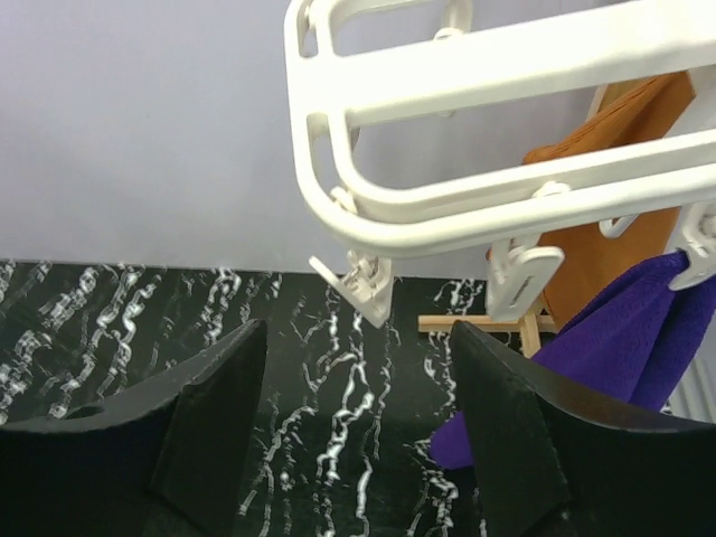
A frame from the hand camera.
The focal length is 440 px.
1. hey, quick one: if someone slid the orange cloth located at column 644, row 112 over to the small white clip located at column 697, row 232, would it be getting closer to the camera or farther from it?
closer
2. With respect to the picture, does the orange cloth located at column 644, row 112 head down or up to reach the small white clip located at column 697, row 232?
down
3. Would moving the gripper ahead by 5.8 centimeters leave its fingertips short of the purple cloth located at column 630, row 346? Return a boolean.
false
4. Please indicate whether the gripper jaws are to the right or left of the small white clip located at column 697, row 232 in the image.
left
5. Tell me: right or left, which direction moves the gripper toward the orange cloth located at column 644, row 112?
right
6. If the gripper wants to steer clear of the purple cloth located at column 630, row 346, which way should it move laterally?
left
